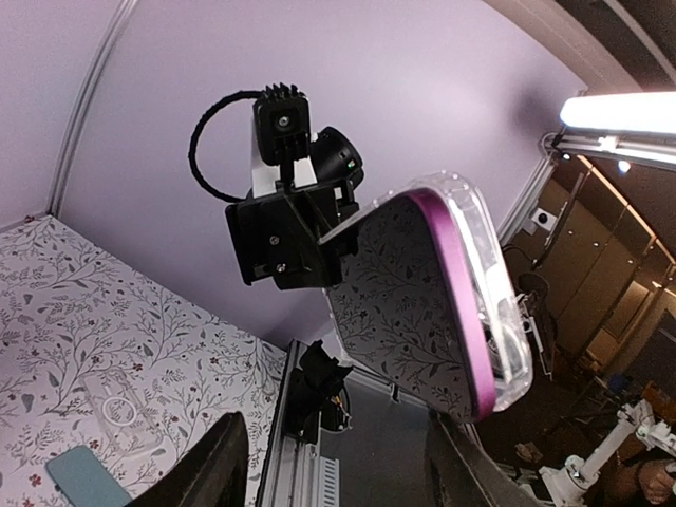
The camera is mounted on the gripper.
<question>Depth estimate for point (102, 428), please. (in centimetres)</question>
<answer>39.1cm.</answer>
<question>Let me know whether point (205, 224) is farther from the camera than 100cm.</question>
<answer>No.</answer>
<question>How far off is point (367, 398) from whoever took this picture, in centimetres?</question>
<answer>79.9cm.</answer>
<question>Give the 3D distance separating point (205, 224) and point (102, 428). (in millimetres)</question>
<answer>491mm.</answer>
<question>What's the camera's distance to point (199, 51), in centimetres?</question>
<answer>66.3cm.</answer>
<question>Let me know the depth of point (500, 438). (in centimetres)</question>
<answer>239.5cm.</answer>
